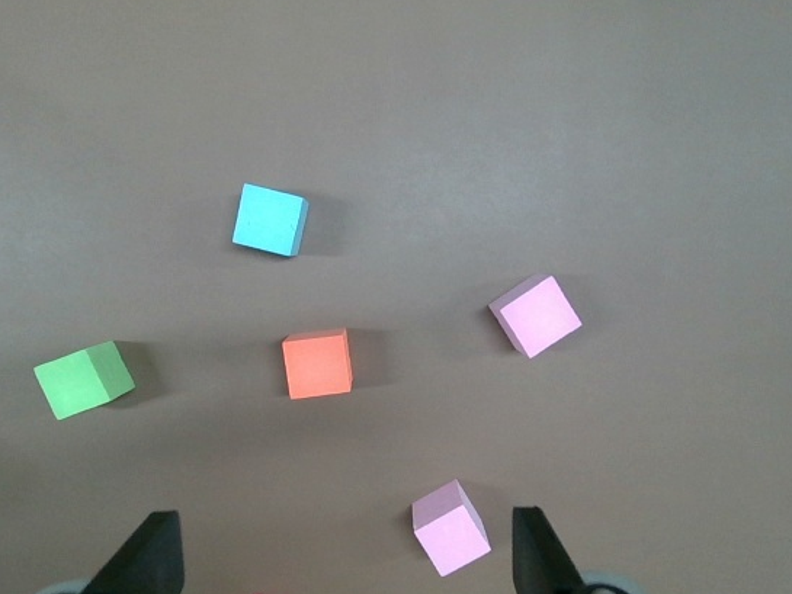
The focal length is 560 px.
distance camera the pink block seen at (448, 523)
In inches, please. No need to be exact. Just the number.
23
Quick one: depth of the orange block seen at (318, 371), in inches? No need to be exact. Just the number.
22
Report the point-to-point distance between the pink block seen at (448, 523) and the orange block seen at (318, 371). In inches, please. No need to be exact. Just the number.
8
Need depth of the green block seen at (89, 378) from the camera. In inches, please. No need to be exact. Just the number.
22
